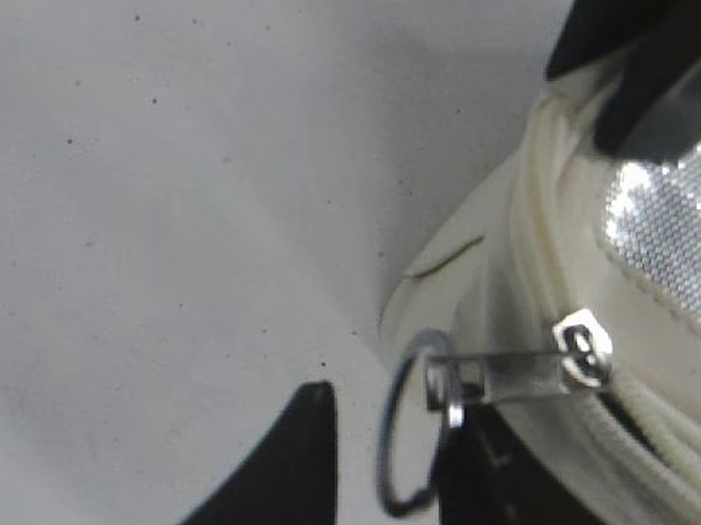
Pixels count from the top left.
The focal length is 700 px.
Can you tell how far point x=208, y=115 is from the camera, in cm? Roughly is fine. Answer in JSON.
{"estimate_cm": 24}
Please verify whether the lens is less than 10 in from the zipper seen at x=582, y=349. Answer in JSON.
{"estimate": true}
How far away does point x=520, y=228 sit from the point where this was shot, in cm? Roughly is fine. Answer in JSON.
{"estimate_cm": 10}
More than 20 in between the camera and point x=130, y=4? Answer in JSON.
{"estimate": false}
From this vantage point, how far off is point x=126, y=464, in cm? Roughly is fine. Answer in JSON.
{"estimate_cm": 22}
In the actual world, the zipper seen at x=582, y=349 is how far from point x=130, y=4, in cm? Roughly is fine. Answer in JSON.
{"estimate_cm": 20}
